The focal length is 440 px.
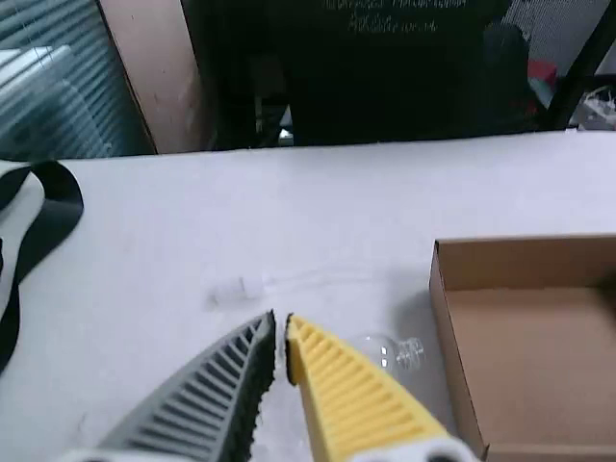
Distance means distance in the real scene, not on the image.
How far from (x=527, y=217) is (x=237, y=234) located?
248 mm

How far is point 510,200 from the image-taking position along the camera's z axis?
1.265 ft

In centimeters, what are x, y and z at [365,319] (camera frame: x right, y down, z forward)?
(4.6, 6.5, 31.2)

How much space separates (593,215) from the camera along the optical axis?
0.368 meters

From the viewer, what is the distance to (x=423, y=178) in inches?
16.06

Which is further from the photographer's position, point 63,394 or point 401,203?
point 401,203

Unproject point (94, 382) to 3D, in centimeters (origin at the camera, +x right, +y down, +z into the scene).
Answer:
(-13.3, 10.0, 28.3)

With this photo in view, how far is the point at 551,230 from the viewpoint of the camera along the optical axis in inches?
14.26

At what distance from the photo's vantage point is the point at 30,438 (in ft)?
0.851

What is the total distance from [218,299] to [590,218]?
313mm

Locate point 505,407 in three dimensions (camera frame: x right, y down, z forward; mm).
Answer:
(125, 109, 266)

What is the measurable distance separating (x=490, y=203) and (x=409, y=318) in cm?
14.4

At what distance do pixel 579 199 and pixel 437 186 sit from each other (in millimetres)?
120

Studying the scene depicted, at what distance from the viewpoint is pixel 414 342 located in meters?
0.298

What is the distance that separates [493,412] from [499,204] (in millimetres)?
186

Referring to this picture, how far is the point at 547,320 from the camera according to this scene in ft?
1.003

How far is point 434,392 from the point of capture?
0.275m

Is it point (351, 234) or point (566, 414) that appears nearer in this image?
point (566, 414)

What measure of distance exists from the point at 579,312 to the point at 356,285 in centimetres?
15.7

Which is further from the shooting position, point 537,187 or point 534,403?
point 537,187

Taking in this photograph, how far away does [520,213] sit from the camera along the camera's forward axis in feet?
1.235
